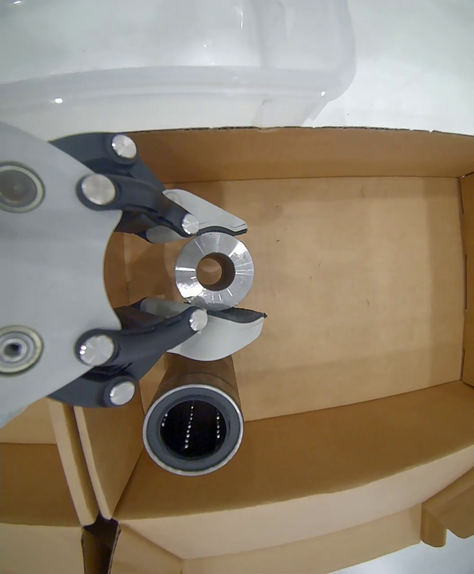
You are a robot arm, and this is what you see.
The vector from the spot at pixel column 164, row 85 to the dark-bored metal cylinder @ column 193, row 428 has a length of 6.5 inches.
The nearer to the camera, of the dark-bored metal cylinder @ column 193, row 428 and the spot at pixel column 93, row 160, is the spot at pixel column 93, row 160.
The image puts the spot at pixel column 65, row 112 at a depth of 6.2 inches.
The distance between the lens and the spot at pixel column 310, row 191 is 6.9 inches.
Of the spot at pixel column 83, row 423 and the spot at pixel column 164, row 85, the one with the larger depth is the spot at pixel column 83, row 423.
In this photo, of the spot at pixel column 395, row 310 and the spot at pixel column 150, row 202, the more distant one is the spot at pixel column 395, row 310.
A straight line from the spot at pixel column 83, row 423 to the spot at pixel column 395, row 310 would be 9.5 inches long.
